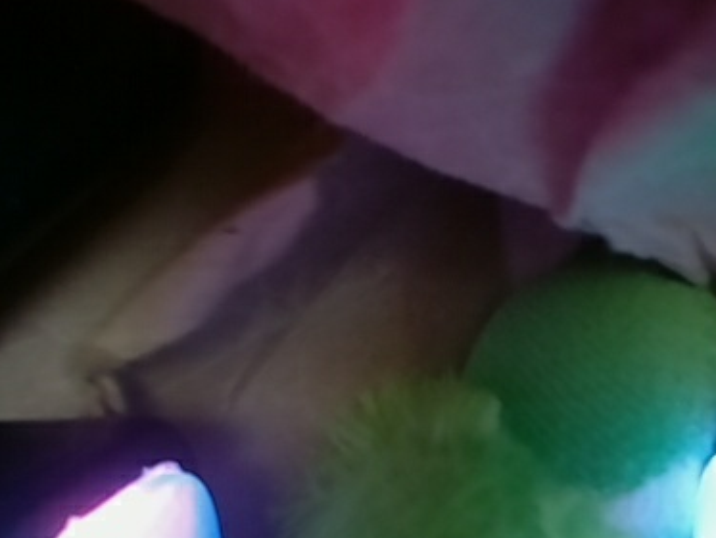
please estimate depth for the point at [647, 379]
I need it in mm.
71
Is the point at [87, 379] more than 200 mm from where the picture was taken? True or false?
false
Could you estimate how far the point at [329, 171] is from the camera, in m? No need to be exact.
0.08
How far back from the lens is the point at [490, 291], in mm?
81
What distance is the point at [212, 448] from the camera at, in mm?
78
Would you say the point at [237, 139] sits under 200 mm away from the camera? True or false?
true
